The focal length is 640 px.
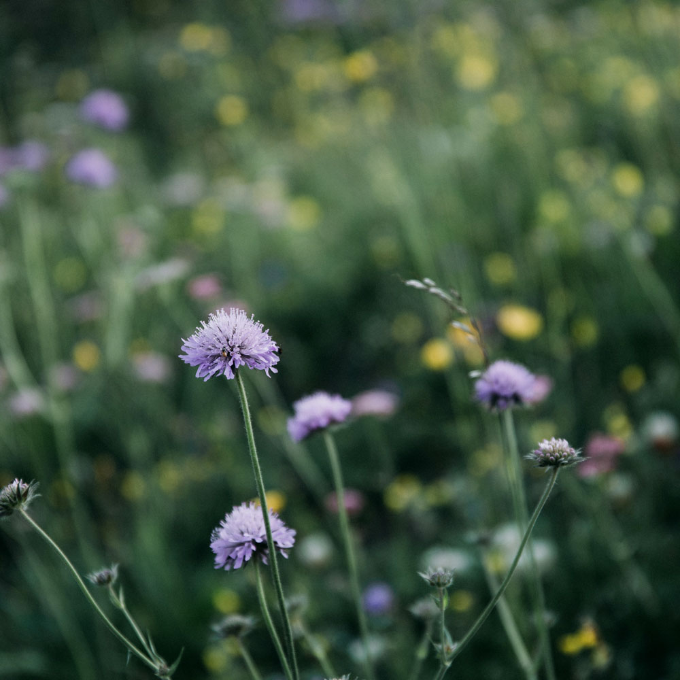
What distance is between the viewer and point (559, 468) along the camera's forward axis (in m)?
0.73

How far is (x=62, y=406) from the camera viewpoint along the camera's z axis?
2244mm

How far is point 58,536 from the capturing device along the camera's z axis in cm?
207

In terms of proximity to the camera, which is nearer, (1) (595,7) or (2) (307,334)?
(2) (307,334)

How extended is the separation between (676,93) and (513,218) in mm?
1381

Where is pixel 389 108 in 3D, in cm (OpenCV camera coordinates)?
(34, -155, 427)

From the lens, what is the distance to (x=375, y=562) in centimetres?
195

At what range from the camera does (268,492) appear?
2.14 m

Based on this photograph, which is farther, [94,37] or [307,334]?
[94,37]

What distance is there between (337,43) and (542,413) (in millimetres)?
4968

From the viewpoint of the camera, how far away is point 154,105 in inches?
245

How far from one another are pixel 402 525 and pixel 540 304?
111cm

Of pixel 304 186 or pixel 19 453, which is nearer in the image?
pixel 19 453

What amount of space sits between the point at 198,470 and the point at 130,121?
4.71 metres

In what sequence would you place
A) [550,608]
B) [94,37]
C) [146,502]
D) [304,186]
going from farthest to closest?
[94,37] > [304,186] > [146,502] > [550,608]

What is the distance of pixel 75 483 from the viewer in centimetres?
208

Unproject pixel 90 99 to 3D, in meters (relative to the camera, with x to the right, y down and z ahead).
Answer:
(-1.22, -1.18, 3.11)

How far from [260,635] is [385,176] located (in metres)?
1.88

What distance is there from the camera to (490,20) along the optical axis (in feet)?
15.5

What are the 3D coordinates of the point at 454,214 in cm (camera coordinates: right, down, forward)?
(56, -61, 310)

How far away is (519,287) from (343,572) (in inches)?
53.7

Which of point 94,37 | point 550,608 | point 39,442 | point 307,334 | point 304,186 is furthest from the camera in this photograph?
point 94,37

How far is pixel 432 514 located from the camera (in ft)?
6.86
